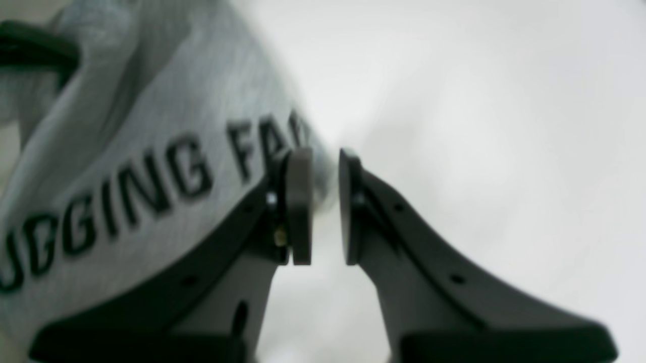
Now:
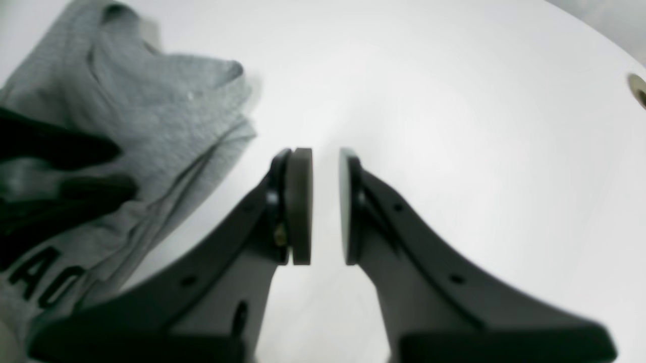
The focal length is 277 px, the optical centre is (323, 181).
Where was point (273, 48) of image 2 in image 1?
[389, 74]
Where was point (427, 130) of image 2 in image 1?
[581, 195]
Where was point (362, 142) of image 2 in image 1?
[492, 204]
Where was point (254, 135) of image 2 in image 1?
hidden
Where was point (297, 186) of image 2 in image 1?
on the gripper
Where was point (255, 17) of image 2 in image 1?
[370, 36]
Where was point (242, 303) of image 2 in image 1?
on the gripper
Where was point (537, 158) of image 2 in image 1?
out of view
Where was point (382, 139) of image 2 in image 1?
[520, 203]
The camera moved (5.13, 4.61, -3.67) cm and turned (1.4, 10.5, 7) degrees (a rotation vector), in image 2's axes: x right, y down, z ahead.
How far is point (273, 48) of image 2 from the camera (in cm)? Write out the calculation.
Same point in image 1: (389, 74)
Lens distortion: small
Without the rotation = (389, 74) rotated by (-1.4, -10.5, -7) degrees = (324, 80)
Parallax in x = 324 − 273 = 51 px
Pixels from centre = 324 − 323 = 1 px
Depth = (focal length × move right − pixels from centre × move ahead) ÷ parallax = (277 × 5.13 − 1 × (-3.67)) ÷ 51 = (1421.01 − (-3.67)) ÷ 51 = 1424.68 ÷ 51 = 27.9 cm
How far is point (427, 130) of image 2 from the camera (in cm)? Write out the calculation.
Same point in image 1: (581, 195)
Lens distortion: small
Without the rotation = (581, 195) rotated by (-1.4, -10.5, -7) degrees = (500, 175)
Parallax in x = 500 − 427 = 73 px
Pixels from centre = 500 − 323 = 177 px
Depth = (focal length × move right − pixels from centre × move ahead) ÷ parallax = (277 × 5.13 − 177 × (-3.67)) ÷ 73 = (1421.01 − (-649.59)) ÷ 73 = 2070.6 ÷ 73 = 28.4 cm
